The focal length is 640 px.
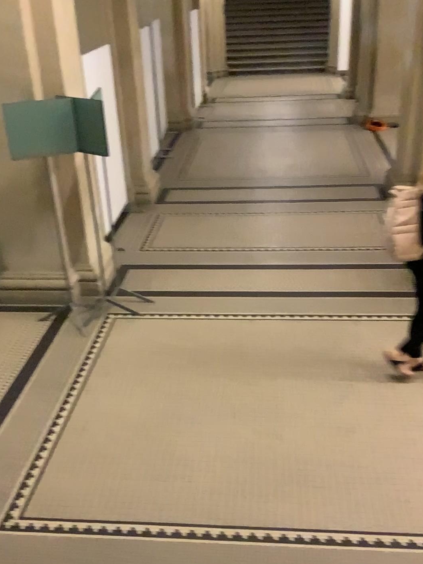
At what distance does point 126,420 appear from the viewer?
13.8 feet

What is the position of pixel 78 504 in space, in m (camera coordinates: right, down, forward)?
(-0.73, 1.22, 3.51)

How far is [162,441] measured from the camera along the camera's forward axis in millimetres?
3985

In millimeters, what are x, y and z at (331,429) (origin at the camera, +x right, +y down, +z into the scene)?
(753, 926, 4004)

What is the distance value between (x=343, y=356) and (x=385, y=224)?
113 cm

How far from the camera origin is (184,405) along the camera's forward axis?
14.2 feet

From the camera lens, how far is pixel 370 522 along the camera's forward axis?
3290mm

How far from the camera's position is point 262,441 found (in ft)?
12.9

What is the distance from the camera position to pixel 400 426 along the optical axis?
13.1 feet

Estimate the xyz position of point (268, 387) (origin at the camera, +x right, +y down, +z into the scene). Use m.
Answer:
(0.40, 0.74, 4.46)

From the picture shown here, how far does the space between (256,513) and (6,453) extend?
159 cm

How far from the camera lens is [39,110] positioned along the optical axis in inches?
190

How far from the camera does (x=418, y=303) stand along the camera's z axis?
4298mm

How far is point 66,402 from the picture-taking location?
438 cm
